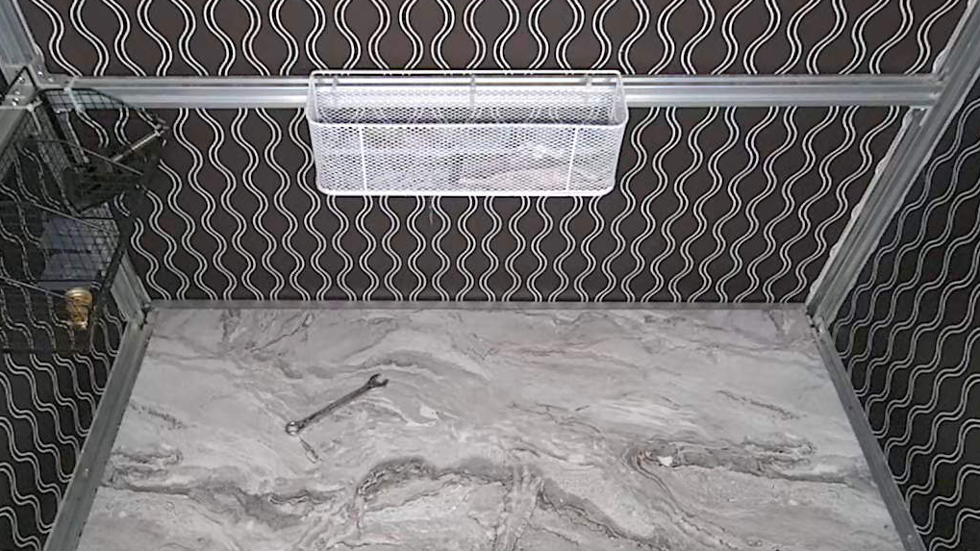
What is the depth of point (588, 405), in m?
1.10
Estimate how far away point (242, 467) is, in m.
1.03
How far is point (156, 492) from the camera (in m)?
1.00
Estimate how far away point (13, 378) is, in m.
0.91
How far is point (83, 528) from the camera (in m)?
0.98
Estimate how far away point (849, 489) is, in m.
1.01
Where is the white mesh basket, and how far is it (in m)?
(414, 131), 0.611 m
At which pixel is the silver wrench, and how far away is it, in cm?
(289, 427), 107.0 cm
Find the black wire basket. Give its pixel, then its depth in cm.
(41, 247), 92.7 cm
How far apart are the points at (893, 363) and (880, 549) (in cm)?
28.9
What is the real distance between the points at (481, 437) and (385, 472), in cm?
15.2
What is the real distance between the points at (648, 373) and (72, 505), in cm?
89.6
